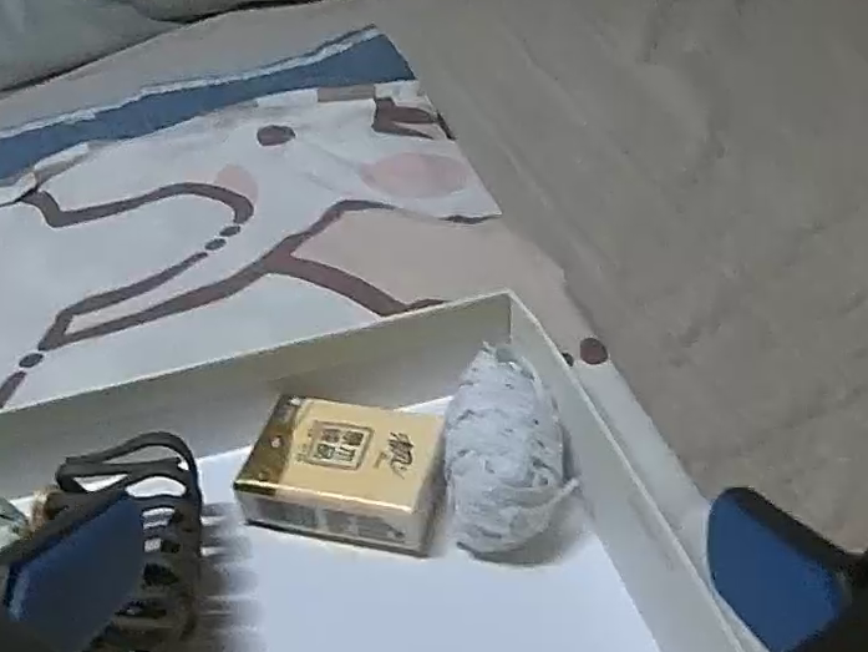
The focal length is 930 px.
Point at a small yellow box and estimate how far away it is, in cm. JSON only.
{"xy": [326, 469], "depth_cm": 35.2}
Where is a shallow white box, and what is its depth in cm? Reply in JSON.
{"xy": [603, 637], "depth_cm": 31.7}
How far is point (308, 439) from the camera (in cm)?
36.6
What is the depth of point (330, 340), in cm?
38.8
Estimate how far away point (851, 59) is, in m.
0.688
